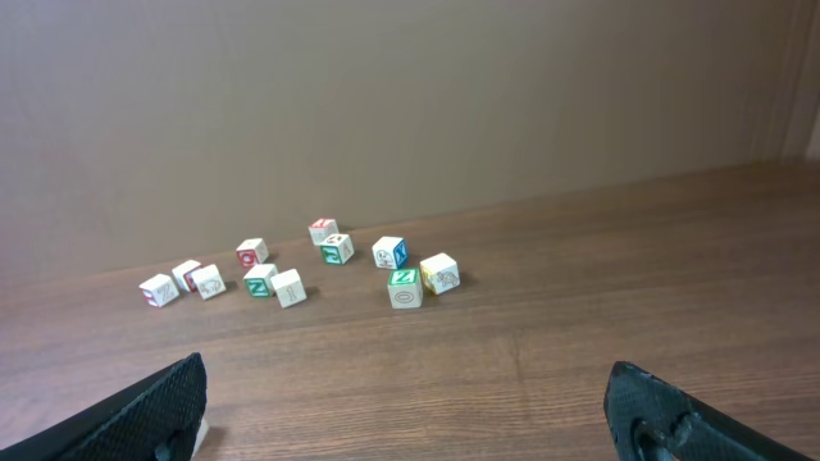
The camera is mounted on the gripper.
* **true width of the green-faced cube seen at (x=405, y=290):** 0.035 m
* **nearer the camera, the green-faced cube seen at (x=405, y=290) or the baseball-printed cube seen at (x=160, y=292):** the green-faced cube
